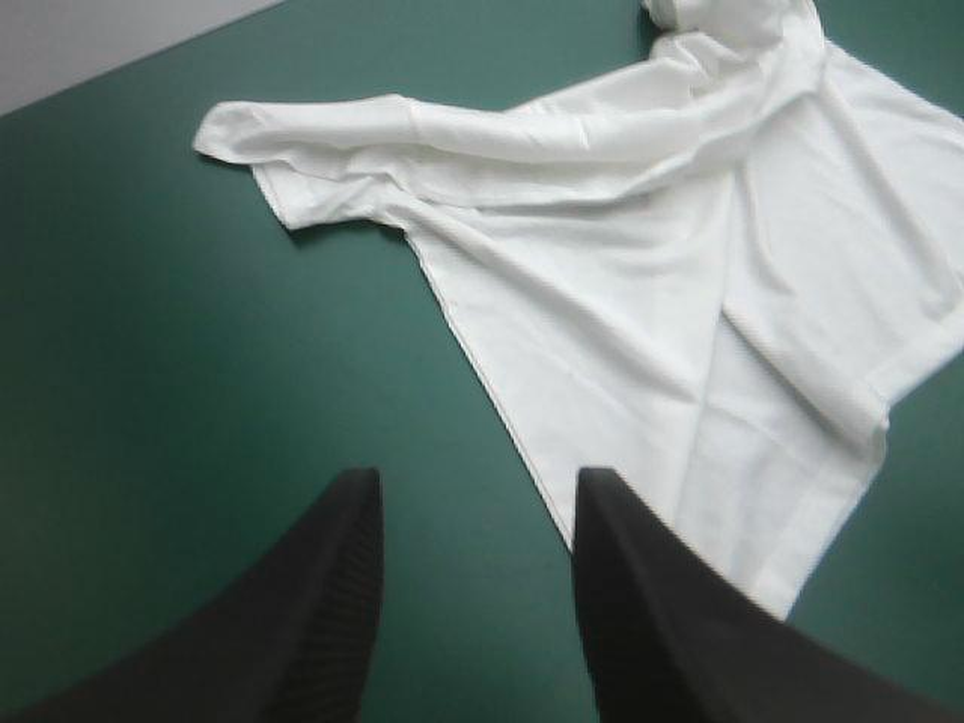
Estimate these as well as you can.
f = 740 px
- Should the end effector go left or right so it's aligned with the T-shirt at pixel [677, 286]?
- Right
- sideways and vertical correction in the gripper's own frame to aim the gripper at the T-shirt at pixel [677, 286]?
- Right 0.138 meters / down 0.083 meters
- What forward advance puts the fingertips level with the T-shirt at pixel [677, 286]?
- About 0.379 meters
